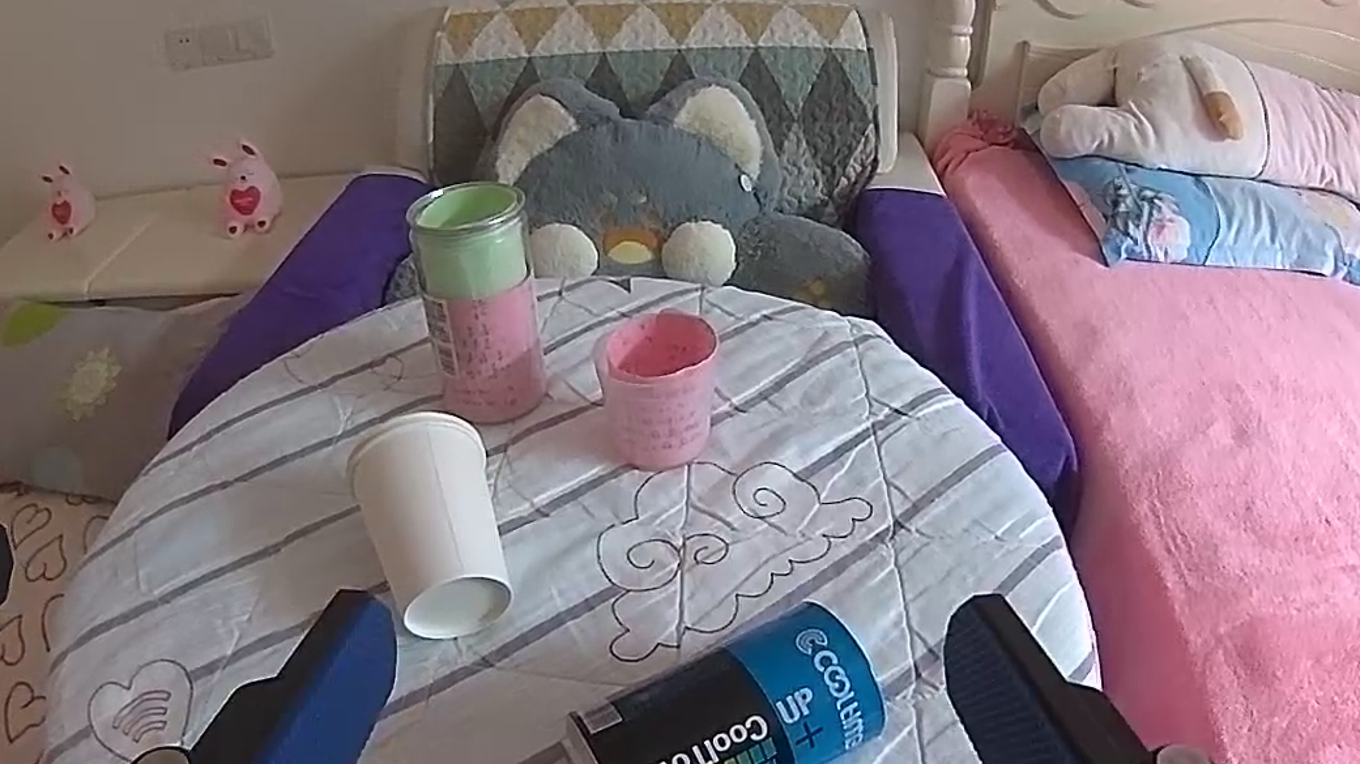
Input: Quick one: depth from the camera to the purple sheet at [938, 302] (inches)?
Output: The distance from the camera to the purple sheet at [938, 302] comes out to 33.8 inches.
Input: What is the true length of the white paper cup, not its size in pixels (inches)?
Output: Based on the photo, the length of the white paper cup is estimated at 4.3 inches.
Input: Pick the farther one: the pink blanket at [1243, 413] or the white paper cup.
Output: Between the white paper cup and the pink blanket, the one that lies farther from the camera is the pink blanket.
